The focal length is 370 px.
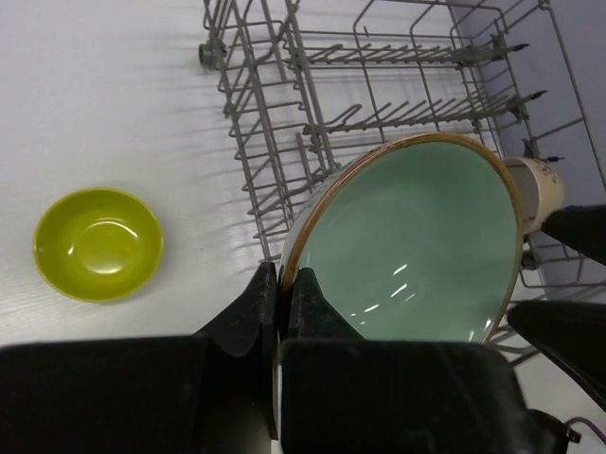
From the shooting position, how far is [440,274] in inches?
7.55

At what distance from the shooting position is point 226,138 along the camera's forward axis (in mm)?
479

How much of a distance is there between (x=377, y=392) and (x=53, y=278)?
1.305ft

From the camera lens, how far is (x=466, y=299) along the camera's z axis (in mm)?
187

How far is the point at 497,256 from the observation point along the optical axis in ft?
0.58

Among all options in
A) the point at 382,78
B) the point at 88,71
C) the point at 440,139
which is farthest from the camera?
the point at 382,78

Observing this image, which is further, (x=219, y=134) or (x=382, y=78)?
(x=382, y=78)

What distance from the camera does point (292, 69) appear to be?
0.50 metres

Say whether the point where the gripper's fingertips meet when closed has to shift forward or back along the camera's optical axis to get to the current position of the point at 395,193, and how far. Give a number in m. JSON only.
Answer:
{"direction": "forward", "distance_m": 0.026}

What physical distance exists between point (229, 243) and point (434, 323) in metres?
0.31

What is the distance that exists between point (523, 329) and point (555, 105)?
57.4 cm

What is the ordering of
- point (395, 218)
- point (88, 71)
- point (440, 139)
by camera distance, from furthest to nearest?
1. point (88, 71)
2. point (395, 218)
3. point (440, 139)

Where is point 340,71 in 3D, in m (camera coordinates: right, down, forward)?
(0.053, -0.245, 0.561)

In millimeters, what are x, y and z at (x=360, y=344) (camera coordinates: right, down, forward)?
(5, 10, 34)

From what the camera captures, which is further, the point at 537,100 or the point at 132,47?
the point at 537,100

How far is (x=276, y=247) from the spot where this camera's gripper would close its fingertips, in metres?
0.33

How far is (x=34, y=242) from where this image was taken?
1.108 ft

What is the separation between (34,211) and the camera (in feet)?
1.25

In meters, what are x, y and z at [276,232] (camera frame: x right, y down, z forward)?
(-0.037, 0.000, 0.478)

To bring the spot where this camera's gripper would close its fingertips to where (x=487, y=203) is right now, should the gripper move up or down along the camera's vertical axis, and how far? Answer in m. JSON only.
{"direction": "up", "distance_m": 0.029}

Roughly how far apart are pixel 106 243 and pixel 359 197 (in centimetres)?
32.9

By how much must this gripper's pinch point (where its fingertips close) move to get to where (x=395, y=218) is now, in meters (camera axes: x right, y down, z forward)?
(0.050, -0.023, 0.034)

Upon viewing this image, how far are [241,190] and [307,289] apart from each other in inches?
14.88

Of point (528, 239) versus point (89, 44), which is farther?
point (528, 239)

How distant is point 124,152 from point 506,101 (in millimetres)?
591

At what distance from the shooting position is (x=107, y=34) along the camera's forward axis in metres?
0.44

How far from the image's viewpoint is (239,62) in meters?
0.49
